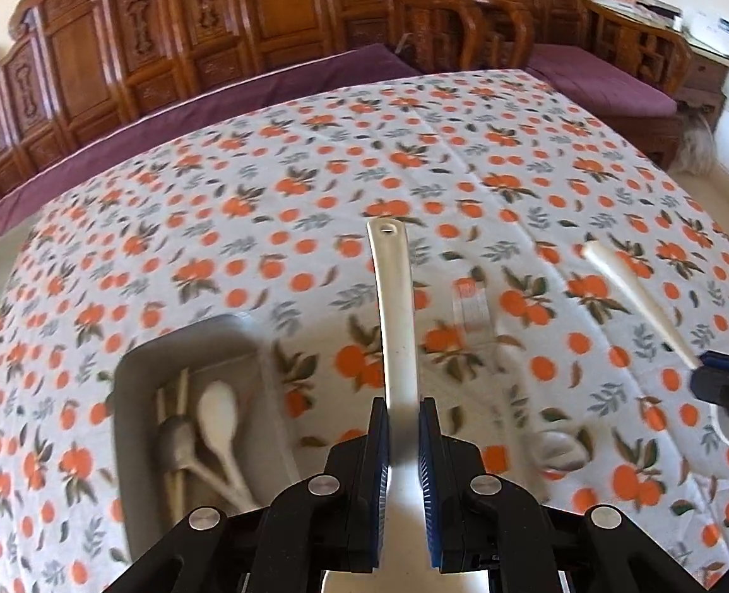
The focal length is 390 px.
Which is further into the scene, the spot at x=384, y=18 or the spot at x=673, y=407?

The spot at x=384, y=18.

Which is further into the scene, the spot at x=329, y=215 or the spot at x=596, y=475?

The spot at x=329, y=215.

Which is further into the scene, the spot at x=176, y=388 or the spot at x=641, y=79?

The spot at x=641, y=79.

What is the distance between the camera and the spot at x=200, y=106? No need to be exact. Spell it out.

Nine hundred fifty-four millimetres.

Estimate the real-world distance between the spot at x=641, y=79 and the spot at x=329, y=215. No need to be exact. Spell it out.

One thousand three hundred thirty-six millimetres.

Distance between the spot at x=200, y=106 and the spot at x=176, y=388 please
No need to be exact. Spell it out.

Nine hundred sixty-nine millimetres.

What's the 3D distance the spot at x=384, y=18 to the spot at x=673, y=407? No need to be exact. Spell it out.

One thousand three hundred eight millimetres.

